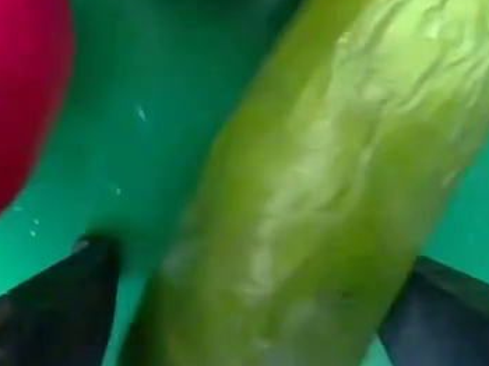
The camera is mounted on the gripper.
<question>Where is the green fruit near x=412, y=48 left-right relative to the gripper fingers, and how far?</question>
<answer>1.8 cm right, approximately.</answer>
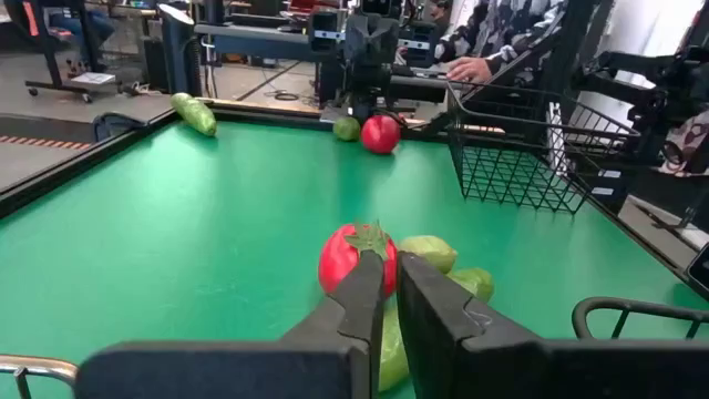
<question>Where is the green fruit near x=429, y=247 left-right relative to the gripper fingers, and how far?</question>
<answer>5.3 cm right, approximately.</answer>
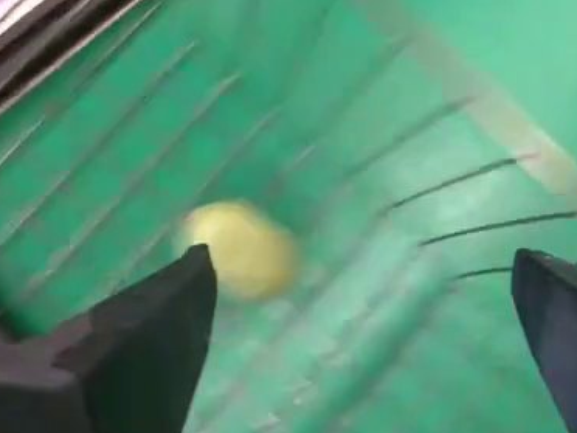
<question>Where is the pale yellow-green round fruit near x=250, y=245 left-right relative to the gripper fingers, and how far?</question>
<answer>4.4 cm left, approximately.</answer>
